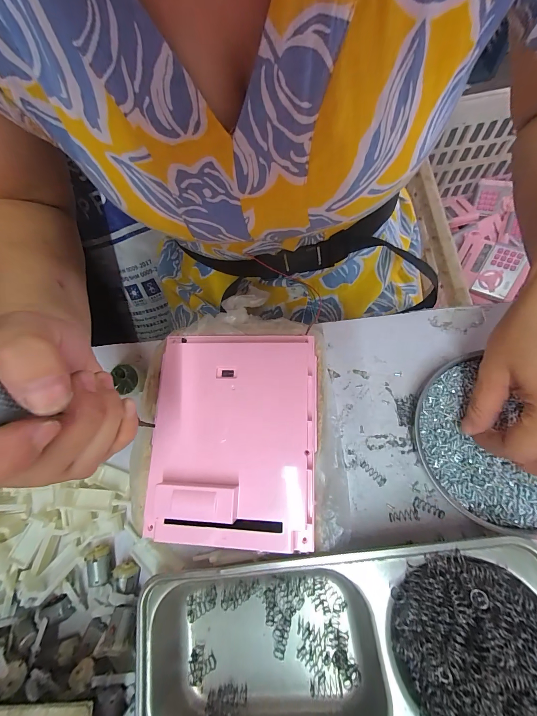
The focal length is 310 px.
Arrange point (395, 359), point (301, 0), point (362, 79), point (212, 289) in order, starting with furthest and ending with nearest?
point (212, 289) → point (395, 359) → point (362, 79) → point (301, 0)

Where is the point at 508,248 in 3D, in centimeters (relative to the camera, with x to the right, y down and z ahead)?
(59.7, -27.2, 75.8)

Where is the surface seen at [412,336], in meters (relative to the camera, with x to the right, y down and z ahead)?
(0.136, -0.020, 0.289)

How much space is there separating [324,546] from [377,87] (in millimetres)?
282

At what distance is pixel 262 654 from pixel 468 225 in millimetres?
1025

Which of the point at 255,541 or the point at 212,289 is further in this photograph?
the point at 212,289

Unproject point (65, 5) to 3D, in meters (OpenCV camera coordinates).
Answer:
(-0.089, -0.154, 0.133)

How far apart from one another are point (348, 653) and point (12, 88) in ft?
1.362

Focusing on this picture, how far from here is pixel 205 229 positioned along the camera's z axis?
226 mm

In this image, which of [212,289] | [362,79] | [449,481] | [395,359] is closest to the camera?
[362,79]

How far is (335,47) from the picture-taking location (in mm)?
142

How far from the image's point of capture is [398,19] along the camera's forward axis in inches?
5.41

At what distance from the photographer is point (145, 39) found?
0.142m

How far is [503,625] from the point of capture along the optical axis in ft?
0.596

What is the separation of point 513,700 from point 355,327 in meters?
0.259

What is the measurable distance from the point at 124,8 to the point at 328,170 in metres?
0.119

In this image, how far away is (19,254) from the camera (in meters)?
0.227

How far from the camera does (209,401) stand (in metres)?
0.238

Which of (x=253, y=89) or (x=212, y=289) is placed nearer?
(x=253, y=89)

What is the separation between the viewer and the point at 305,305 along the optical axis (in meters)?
0.363

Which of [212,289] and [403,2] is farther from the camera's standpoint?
[212,289]

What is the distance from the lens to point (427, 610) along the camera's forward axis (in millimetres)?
190

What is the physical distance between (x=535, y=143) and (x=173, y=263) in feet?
1.324
